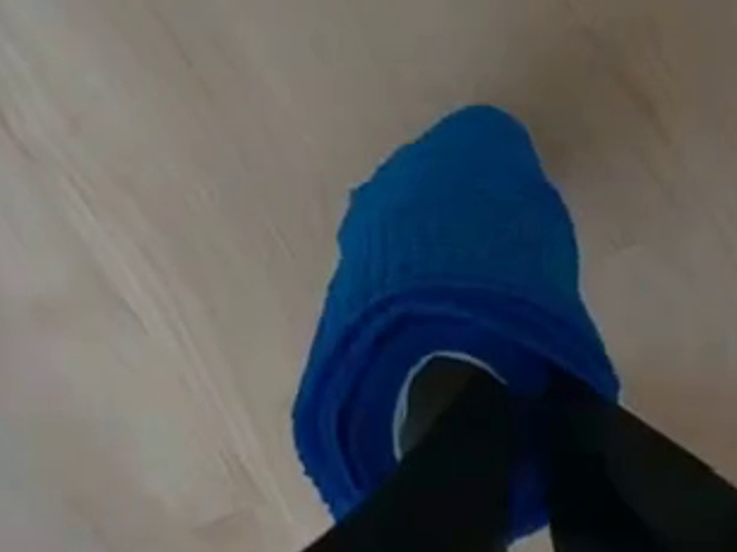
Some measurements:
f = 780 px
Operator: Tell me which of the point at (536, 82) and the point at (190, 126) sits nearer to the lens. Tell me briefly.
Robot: I'd say the point at (536, 82).
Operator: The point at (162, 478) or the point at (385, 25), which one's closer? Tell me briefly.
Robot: The closer one is the point at (385, 25).
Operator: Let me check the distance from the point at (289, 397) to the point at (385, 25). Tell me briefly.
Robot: About 117 mm apart.
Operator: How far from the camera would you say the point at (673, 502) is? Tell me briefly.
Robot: That's 65 mm.
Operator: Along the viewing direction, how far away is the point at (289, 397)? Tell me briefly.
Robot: 247 mm from the camera.
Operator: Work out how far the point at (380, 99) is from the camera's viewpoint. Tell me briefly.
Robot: Somewhere near 199 mm.
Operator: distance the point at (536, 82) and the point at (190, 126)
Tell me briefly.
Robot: It comes to 97 mm.
